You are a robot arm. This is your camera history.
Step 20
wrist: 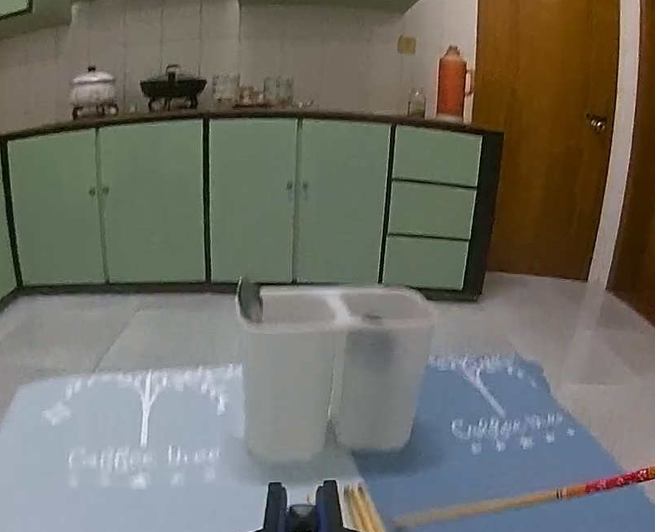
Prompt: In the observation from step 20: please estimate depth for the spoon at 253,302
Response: 15.0 inches

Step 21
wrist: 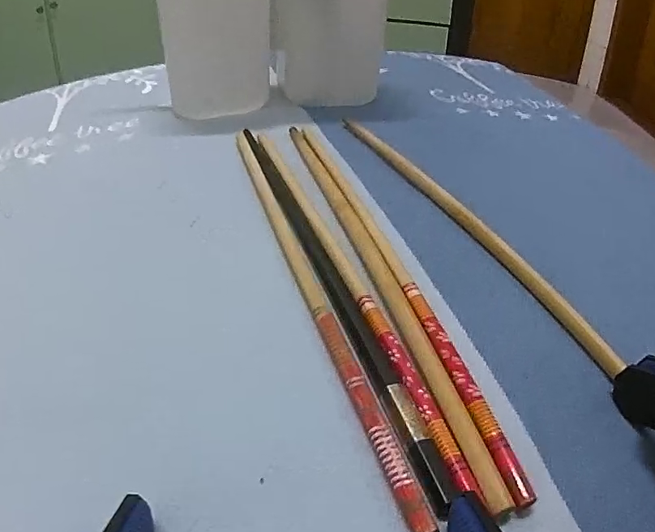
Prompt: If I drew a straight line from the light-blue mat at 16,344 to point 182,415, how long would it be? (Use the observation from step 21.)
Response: 3.0 inches

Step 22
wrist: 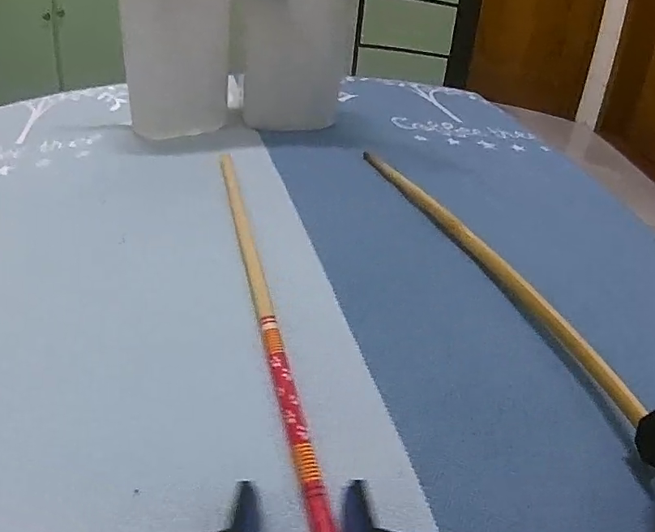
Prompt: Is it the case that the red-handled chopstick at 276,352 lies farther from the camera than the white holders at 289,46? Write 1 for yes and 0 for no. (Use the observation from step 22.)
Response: 0

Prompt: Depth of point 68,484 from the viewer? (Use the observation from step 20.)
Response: 12.7 inches

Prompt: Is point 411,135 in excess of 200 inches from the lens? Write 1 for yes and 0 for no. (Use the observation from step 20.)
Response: 0

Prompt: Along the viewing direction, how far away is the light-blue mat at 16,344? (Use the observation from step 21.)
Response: 6.0 inches

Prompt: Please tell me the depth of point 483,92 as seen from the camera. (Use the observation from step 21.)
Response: 15.2 inches

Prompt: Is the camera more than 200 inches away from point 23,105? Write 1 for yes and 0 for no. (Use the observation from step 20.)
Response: 0

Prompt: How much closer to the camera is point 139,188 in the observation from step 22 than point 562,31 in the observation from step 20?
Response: 80.9 inches

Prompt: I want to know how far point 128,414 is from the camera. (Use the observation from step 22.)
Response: 5.4 inches

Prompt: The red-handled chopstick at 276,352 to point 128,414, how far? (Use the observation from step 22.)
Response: 2.0 inches

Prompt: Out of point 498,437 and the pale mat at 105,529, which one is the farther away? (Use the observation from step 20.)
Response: Point 498,437

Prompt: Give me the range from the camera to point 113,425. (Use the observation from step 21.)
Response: 5.1 inches

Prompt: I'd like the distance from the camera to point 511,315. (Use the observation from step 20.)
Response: 81.9 inches

